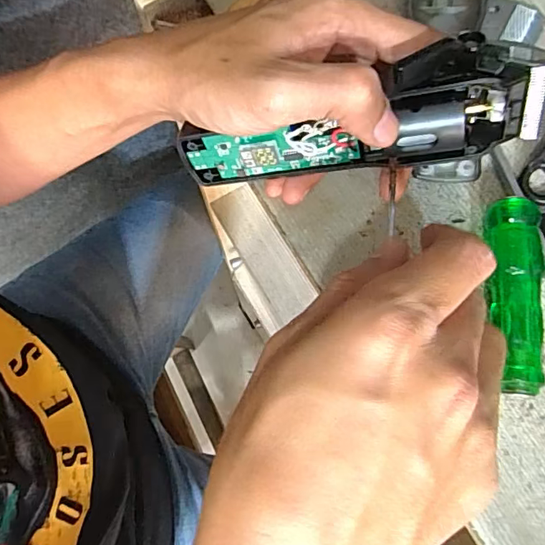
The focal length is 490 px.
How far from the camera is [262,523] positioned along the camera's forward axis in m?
0.140

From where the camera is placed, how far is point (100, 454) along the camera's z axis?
377 millimetres

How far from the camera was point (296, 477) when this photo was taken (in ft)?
0.463

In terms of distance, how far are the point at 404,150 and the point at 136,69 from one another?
130 millimetres

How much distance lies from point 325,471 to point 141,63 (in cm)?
19.2

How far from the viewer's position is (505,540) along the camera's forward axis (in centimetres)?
21.5

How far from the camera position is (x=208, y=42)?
0.210 m

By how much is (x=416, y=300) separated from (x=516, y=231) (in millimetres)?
111

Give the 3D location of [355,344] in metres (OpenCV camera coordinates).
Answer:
(0.025, 0.021, 0.146)

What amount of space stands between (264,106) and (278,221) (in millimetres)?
75

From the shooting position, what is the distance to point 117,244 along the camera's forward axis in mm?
591

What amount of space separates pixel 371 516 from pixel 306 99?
0.489 feet

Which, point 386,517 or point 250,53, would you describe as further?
point 250,53

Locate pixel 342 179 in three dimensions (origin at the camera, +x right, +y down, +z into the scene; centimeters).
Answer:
(3.8, -5.1, 26.6)

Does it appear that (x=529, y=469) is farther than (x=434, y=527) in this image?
Yes

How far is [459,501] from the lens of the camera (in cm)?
15.6

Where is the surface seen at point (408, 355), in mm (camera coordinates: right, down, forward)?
(40, 25, 145)

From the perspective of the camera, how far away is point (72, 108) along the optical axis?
257 mm

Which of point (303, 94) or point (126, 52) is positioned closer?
point (303, 94)

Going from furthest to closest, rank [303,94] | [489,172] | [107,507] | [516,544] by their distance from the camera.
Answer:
1. [107,507]
2. [489,172]
3. [516,544]
4. [303,94]

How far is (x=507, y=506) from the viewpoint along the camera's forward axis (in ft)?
0.719

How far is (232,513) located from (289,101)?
15.0cm

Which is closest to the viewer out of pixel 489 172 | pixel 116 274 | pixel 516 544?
pixel 516 544
